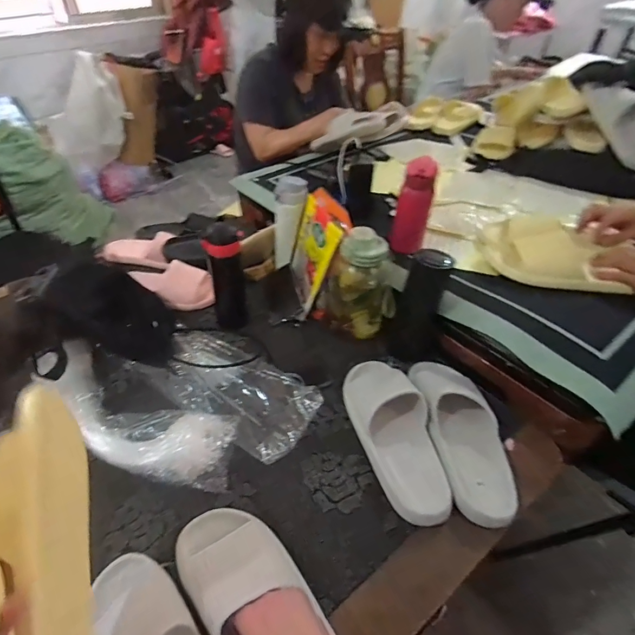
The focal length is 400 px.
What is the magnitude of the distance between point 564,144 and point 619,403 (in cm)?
85.3

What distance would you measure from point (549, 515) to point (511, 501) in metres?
0.84

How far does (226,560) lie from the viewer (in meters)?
0.43

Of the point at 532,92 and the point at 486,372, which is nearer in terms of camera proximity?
the point at 486,372

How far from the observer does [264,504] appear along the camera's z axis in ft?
1.78

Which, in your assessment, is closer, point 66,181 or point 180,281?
point 180,281

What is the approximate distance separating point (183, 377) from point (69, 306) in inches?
10.63

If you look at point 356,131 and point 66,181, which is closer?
point 356,131

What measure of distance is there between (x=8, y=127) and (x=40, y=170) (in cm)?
20.0

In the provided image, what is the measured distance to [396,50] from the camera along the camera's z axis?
220.7 cm

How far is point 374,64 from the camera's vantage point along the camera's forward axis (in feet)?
6.70

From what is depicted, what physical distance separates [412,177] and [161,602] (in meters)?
0.74

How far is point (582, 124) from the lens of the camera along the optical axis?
1.12 metres

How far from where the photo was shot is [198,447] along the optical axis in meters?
0.56

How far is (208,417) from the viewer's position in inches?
23.78

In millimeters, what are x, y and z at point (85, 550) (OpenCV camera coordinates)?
(-225, 225, 365)

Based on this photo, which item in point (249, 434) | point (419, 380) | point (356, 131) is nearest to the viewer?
point (249, 434)

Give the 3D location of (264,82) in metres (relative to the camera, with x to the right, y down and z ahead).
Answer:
(-0.179, -0.764, 1.255)

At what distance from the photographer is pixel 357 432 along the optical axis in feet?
2.05

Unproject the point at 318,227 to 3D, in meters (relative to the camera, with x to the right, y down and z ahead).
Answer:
(-0.002, -0.171, 0.753)

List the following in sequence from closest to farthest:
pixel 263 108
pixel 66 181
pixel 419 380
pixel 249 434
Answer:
pixel 249 434 < pixel 419 380 < pixel 263 108 < pixel 66 181

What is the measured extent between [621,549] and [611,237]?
0.89m

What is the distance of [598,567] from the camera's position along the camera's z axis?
1.22 meters
